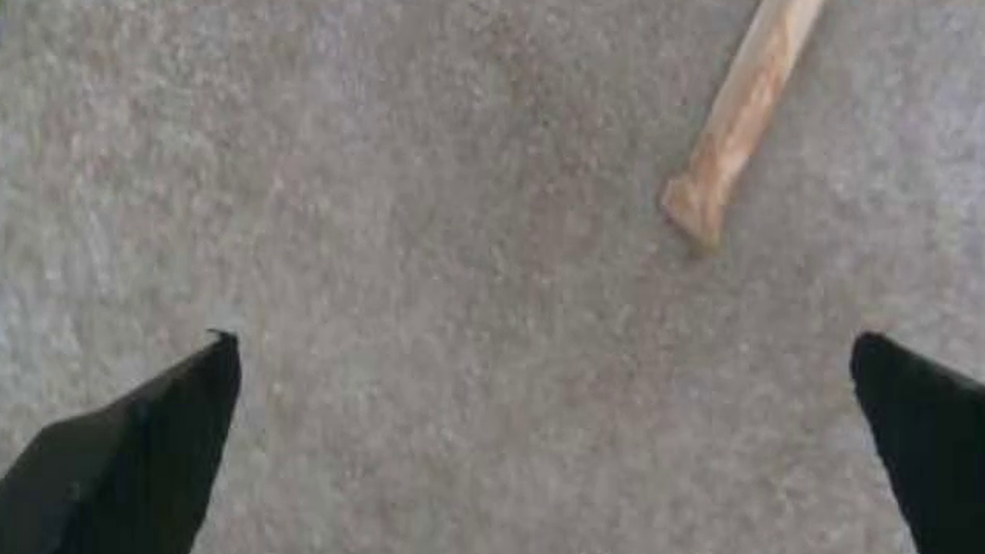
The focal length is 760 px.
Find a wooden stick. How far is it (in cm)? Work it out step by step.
Location: (785, 24)
Edge pixels: (759, 6), (811, 29)
Size in pixels = √((811 - 759)² + (29 - 6)²) = 57 px
Real size ≈ 1.9 cm
Distance = focal length × real size / size in pixels = 760 × 1.9 / 57 = 25.3 cm
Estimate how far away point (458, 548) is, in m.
0.28
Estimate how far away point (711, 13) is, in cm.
26.4
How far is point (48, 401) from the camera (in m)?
0.29
